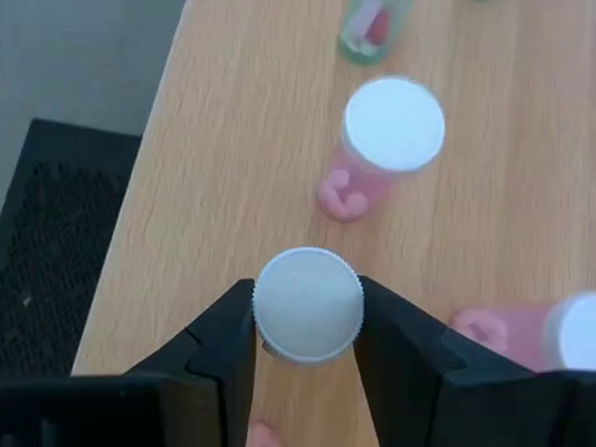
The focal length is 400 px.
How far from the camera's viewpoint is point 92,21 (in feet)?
4.067

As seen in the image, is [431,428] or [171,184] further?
[171,184]

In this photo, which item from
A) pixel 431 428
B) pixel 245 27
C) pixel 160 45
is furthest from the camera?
pixel 160 45

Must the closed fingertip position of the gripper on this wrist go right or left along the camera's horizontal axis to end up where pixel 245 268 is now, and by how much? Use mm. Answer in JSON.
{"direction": "left", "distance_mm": 21}

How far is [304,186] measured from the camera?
0.537ft

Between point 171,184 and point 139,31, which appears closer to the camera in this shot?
point 171,184

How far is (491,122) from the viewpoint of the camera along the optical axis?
0.179m

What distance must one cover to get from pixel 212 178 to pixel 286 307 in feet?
0.283

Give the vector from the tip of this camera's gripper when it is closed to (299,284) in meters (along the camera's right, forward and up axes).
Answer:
(0.000, -0.019, 0.006)

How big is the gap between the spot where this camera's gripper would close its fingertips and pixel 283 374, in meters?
0.051

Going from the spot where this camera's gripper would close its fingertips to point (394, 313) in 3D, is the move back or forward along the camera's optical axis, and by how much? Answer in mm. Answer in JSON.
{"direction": "back", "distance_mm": 27}

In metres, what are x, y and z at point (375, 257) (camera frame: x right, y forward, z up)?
(0.030, 0.160, -0.013)

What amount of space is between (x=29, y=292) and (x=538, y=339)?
59.2 cm

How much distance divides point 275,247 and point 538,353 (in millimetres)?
89

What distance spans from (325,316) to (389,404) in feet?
0.070

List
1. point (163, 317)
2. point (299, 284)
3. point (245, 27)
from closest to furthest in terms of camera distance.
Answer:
point (299, 284) < point (163, 317) < point (245, 27)

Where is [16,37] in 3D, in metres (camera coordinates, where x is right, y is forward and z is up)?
(-0.893, 1.199, 0.591)

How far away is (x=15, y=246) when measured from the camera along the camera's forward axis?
0.524m

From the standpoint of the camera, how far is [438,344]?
0.070 meters

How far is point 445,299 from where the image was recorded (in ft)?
0.523

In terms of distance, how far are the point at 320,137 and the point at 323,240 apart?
0.044 metres

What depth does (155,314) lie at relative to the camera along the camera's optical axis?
0.145m

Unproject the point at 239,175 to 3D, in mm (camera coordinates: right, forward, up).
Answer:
(-24, 162, 19)

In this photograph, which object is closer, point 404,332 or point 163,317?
point 404,332

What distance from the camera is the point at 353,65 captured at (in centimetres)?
17.9

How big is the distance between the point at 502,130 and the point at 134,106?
1.212m

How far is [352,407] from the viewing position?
146 millimetres
